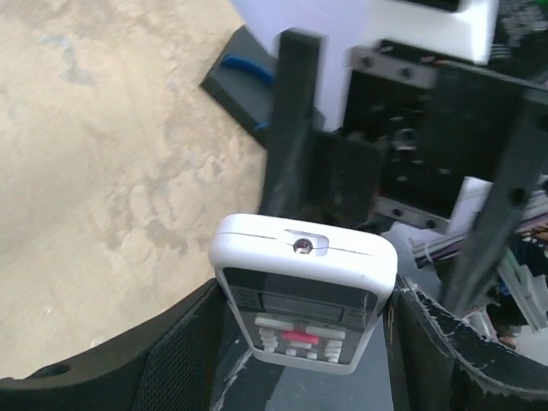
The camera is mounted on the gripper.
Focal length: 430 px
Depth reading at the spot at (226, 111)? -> ~23.1in
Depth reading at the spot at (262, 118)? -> ~23.6in
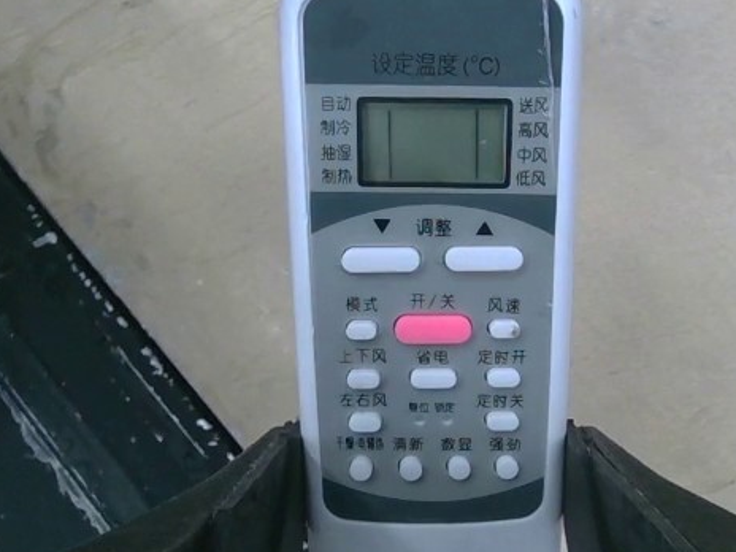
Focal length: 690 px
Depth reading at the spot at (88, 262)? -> ~12.5in
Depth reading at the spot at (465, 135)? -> ~4.7in
